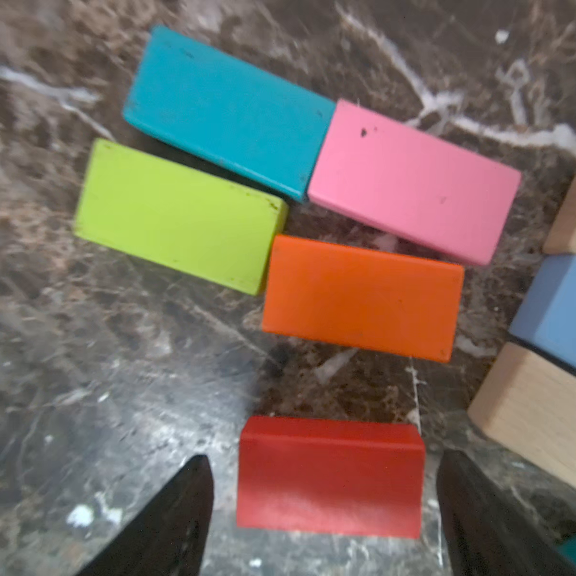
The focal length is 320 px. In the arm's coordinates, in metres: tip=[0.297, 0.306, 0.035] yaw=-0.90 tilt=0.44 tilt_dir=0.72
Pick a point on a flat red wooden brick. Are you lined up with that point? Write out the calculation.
Flat red wooden brick: pixel (330, 479)
Where the gripper would land: (330, 456)
Offset right in the picture ≈ -0.001 m
Offset up in the picture ≈ -0.007 m
Picture right, in the arm's axes = (cos(yaw), sin(yaw)) = (cos(-0.90), sin(-0.90)) = (0.622, -0.783)
Picture up, in the arm's axes = (-sin(yaw), cos(yaw)) = (0.783, 0.622)
Move = offset right · picture right + offset up · picture up = -0.001 · (0.622, -0.783) + (-0.007) · (0.783, 0.622) = (-0.006, -0.004) m
Goal = tip + move = (0.297, 0.306) + (-0.006, -0.004) = (0.291, 0.302) m
Distance to move = √((-0.006)² + (-0.004)²) = 0.007 m
Lined up (within 0.02 m)? 0.007 < 0.02, so yes
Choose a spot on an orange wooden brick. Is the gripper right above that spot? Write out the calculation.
Orange wooden brick: pixel (361, 300)
Where the gripper would land: (330, 456)
Offset right in the picture ≈ 0.010 m
Offset up in the picture ≈ 0.046 m
Picture right, in the arm's axes = (cos(yaw), sin(yaw)) = (cos(-0.90), sin(-0.90)) = (0.622, -0.783)
Picture up, in the arm's axes = (-sin(yaw), cos(yaw)) = (0.783, 0.622)
Move = offset right · picture right + offset up · picture up = 0.010 · (0.622, -0.783) + 0.046 · (0.783, 0.622) = (0.042, 0.021) m
Goal = tip + move = (0.297, 0.306) + (0.042, 0.021) = (0.339, 0.327) m
Distance to move = √(0.042² + 0.021²) = 0.047 m
Lined up (within 0.02 m)? 0.047 ≥ 0.02, so no
